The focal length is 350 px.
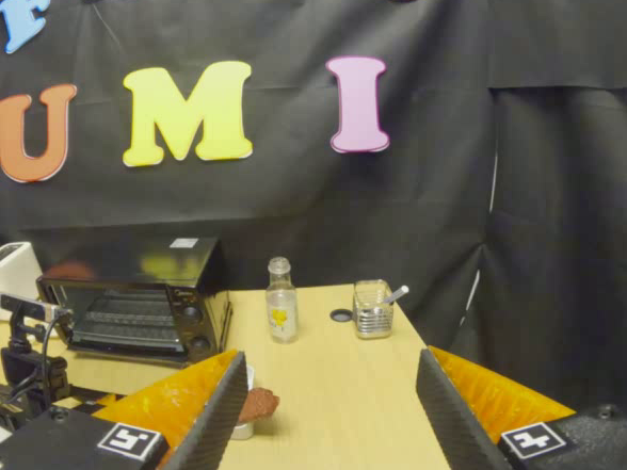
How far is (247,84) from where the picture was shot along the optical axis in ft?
2.685

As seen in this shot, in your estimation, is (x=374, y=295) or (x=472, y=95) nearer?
(x=374, y=295)

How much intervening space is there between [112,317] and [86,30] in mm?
906

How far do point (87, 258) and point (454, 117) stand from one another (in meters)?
1.033

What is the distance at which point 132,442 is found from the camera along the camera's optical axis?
61 millimetres

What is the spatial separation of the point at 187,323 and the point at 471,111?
3.205ft

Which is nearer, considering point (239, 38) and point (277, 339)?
point (277, 339)

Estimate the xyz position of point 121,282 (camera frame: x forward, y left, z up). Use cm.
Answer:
(49.6, 31.9, -9.2)

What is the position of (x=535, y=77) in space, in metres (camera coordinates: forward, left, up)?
(0.654, -0.574, 0.462)

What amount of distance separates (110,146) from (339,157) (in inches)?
25.26

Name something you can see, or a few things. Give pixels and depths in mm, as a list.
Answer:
- oven [138,308]: 610 mm
- meat [257,405]: 373 mm

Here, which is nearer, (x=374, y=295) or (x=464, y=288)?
(x=374, y=295)

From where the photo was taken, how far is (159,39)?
0.733 meters

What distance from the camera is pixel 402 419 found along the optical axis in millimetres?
436

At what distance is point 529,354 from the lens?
2.428ft

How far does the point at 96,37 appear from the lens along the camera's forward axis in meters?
0.673

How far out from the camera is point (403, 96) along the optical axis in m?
0.865

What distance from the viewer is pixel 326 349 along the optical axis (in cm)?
62.4
